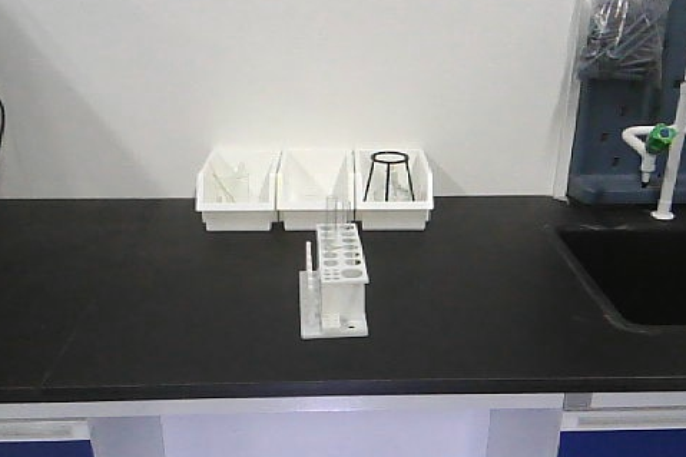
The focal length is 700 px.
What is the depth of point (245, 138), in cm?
155.0
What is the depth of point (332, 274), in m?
1.039
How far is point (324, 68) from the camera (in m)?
1.491
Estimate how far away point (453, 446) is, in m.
1.452
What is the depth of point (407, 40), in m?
1.475
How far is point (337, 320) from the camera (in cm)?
106.7
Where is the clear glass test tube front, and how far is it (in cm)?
(331, 224), 117.2 cm
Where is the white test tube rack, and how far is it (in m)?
(331, 301), 1.069 m
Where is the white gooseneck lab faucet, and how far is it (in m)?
(655, 138), 1.235 m
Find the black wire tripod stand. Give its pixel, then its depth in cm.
(374, 159), 154.8 cm
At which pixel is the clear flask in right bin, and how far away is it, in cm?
(398, 188), 152.7 cm
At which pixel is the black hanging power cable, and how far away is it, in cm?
(5, 112), 153.5 cm
